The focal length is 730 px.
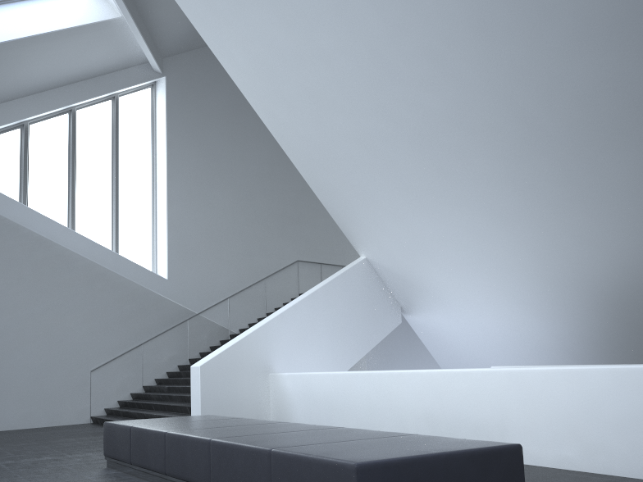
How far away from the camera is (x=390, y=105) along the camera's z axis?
11177 mm

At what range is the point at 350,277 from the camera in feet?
54.1

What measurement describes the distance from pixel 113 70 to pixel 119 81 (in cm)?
33

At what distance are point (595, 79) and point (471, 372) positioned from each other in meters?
3.70

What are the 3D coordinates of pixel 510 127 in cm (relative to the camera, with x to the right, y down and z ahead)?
(249, -149, 968)

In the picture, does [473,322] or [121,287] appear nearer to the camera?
[473,322]

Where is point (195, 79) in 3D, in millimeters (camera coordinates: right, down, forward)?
(-3743, -4783, 21762)

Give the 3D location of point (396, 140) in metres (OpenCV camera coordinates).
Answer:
(1.22, -1.63, 11.91)

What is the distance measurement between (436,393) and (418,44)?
4562 mm

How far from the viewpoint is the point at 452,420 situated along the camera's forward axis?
30.4 feet

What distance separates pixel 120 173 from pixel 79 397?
6.23 metres

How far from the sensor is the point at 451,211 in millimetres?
12605

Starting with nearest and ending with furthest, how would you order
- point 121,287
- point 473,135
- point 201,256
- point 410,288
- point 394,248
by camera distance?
point 473,135
point 394,248
point 410,288
point 121,287
point 201,256

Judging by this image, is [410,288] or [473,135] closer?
[473,135]

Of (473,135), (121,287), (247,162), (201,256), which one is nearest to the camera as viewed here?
(473,135)

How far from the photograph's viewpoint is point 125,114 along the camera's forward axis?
805 inches

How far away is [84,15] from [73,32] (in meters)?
0.57

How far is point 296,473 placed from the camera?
5133mm

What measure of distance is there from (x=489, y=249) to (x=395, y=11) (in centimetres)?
502

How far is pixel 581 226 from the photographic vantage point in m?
10.4

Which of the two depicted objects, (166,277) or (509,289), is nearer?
(509,289)

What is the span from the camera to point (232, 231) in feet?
72.1

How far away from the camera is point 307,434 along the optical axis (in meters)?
6.54
